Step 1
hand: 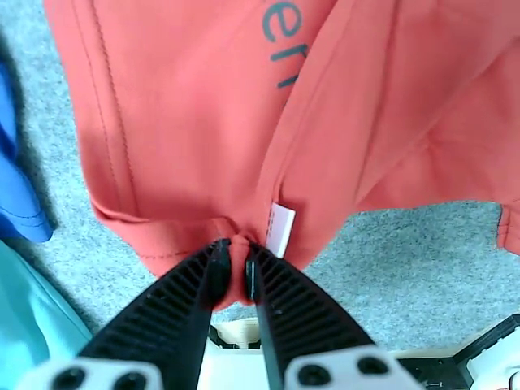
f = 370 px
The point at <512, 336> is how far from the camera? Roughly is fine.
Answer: It's about 25 cm away.
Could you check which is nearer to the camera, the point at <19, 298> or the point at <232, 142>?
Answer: The point at <232, 142> is closer.
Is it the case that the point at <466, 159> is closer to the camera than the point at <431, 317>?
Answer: Yes
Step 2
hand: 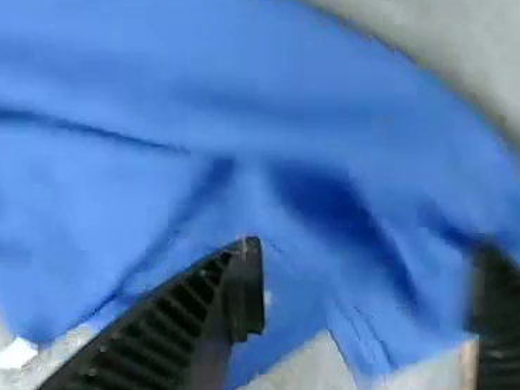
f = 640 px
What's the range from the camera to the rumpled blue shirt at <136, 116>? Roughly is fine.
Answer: Roughly 27 cm from the viewpoint.
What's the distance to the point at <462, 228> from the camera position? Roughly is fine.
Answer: It's roughly 27 cm from the lens.
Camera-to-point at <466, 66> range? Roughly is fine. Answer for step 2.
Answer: That's 26 cm.
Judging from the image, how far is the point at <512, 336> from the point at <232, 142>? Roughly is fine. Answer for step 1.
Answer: 24 cm or so.
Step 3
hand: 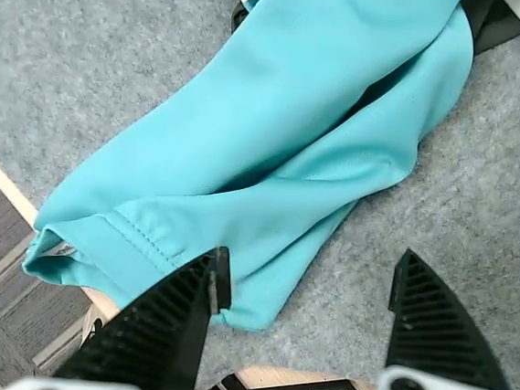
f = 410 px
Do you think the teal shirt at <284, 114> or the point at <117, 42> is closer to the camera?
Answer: I'd say the teal shirt at <284, 114>.
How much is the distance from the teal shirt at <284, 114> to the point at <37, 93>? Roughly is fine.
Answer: Best guess: 16 cm.
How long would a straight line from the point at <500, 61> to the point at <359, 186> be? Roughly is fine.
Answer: Best guess: 11 cm.
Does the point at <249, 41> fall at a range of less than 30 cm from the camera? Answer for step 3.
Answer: Yes
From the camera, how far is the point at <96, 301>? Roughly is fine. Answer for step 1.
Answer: I'd estimate 25 cm.
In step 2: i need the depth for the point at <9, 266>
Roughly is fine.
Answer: About 28 cm.
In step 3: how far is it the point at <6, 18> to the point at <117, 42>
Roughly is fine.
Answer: Estimated: 7 cm.
